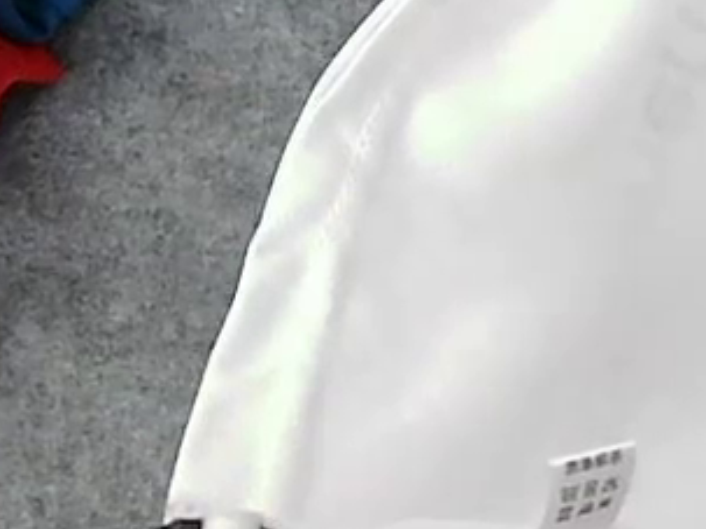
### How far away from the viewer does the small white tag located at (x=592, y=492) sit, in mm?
216

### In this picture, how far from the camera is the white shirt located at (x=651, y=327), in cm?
22.3

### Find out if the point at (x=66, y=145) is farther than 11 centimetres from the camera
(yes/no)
yes

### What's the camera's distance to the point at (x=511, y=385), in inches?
8.4

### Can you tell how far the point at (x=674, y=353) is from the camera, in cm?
22.4

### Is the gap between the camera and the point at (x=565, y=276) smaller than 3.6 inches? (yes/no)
no

